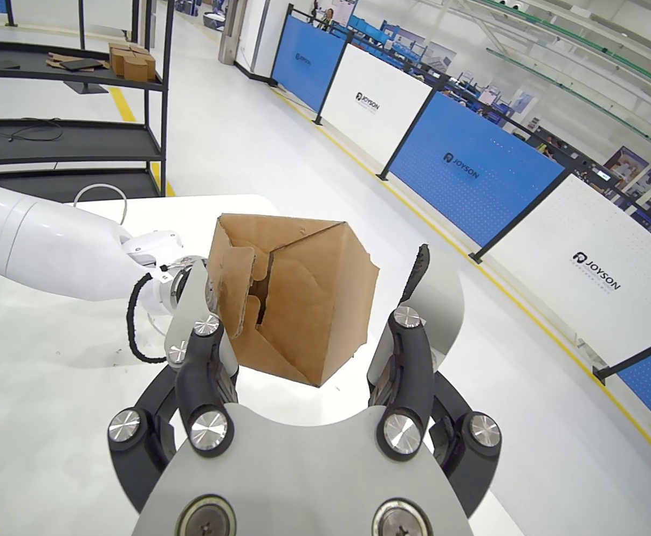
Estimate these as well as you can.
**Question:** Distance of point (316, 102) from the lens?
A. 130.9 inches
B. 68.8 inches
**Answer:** A.

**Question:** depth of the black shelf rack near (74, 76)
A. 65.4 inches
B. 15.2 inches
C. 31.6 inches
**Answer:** C.

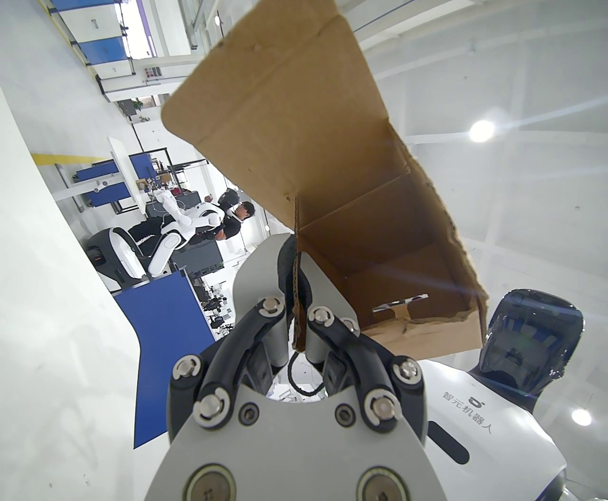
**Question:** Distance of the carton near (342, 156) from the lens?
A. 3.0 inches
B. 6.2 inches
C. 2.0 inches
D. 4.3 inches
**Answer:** D.

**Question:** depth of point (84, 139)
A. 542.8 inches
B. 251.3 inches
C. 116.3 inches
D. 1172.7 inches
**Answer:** C.

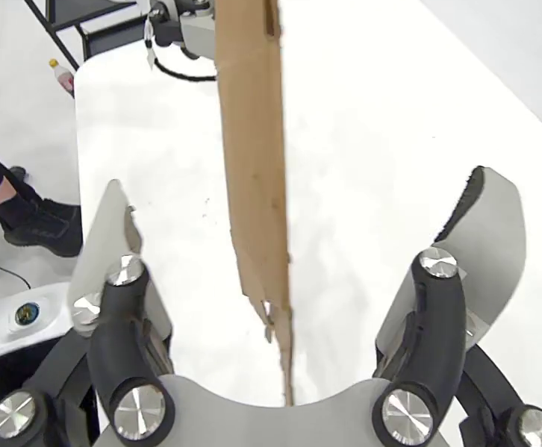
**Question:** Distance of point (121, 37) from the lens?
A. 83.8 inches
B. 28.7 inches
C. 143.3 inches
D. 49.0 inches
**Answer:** D.

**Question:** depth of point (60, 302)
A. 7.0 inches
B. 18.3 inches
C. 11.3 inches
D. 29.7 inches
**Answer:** D.

